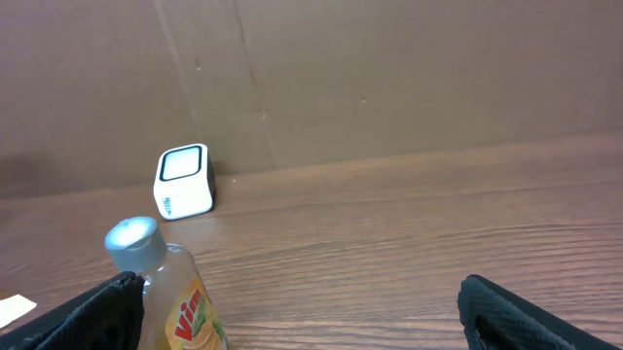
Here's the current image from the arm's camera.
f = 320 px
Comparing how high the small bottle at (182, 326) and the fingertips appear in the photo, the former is lower.
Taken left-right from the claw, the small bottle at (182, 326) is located 9 centimeters left.
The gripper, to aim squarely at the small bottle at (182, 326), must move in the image down.
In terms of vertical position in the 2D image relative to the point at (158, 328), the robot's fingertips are further up.
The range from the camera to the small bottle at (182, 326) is 21 centimeters.
